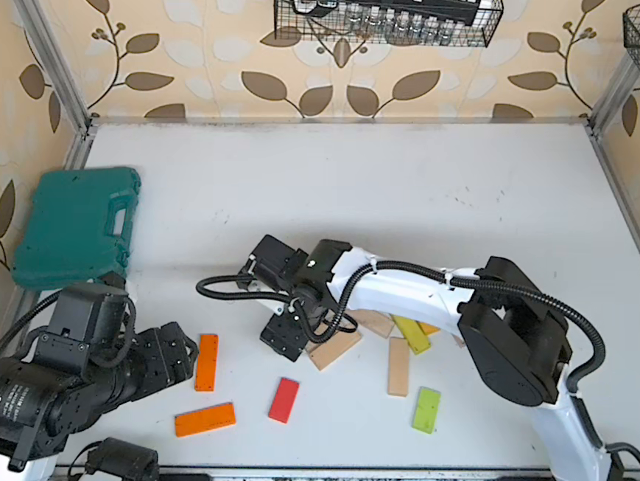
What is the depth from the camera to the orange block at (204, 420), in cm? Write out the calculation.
True size ~ 9.2 cm
Edges: (174, 427), (235, 414)
Size in pixels = sqrt((235 - 174)**2 + (427 - 414)**2) = 62 px
Focal length ~ 540 px
Depth = focal length * true size / size in pixels = 540 * 9.2 / 62 = 80.1 cm
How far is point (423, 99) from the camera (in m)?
1.220
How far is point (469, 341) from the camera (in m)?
0.512
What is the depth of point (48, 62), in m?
1.117
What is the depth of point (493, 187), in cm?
110.4
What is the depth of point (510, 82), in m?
1.183
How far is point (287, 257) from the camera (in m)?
0.733
